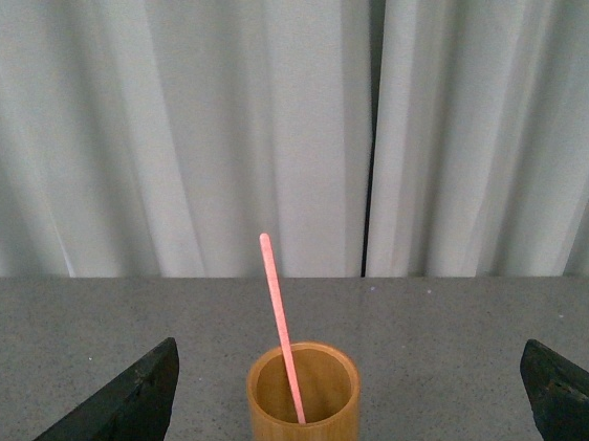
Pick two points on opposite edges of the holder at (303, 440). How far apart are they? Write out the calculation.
Physical size ≈ 7.2 cm
Opposite edges: (252, 422), (357, 422)
Size in pixels = 357 - 252 = 105 px
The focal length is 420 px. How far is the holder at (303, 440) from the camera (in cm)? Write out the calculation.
Distance from the camera = focal length × physical size / size in pixels = 420 × 7.2 / 105 = 28.8 cm
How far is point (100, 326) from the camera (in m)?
0.548
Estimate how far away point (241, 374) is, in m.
0.472
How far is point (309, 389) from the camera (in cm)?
34.1
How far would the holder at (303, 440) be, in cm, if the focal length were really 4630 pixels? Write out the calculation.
Distance from the camera = focal length × physical size / size in pixels = 4630 × 7.2 / 105 = 317.5 cm
